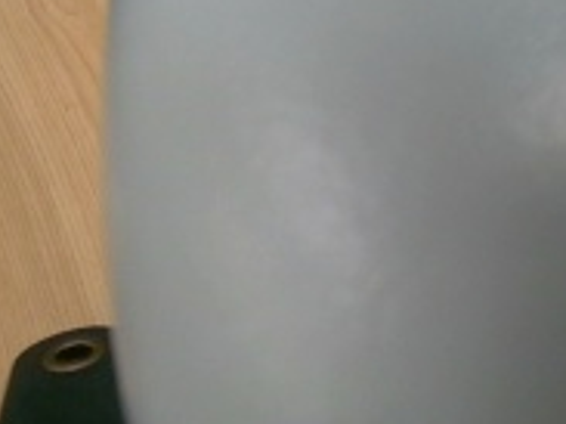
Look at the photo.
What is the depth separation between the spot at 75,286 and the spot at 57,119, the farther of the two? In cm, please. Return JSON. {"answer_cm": 6.0}
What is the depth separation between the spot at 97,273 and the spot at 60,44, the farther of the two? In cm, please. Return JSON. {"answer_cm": 9.0}
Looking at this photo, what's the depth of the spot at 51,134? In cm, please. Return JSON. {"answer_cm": 38.4}
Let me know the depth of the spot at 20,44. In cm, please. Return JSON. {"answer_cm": 42.6}
